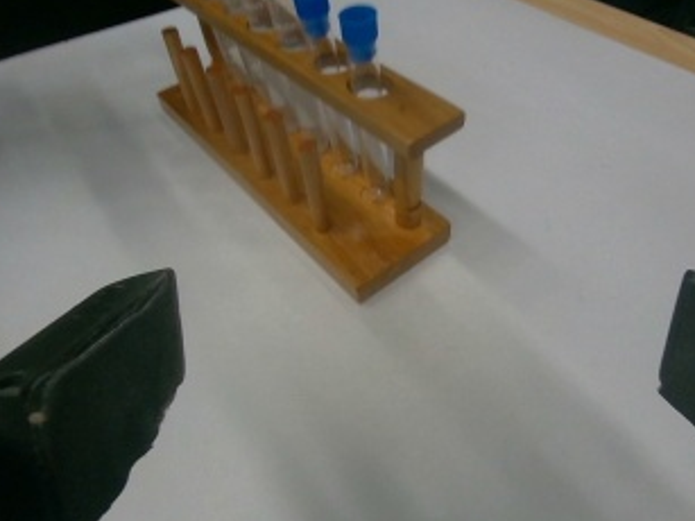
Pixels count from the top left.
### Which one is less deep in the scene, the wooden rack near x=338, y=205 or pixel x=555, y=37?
the wooden rack near x=338, y=205

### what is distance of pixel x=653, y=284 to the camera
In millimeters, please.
251 mm

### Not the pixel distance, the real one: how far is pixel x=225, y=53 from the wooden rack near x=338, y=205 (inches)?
6.3 in

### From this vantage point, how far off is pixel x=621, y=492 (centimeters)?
19.0 cm

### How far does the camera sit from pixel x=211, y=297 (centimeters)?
26.6 cm

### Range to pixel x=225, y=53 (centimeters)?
35.5 cm

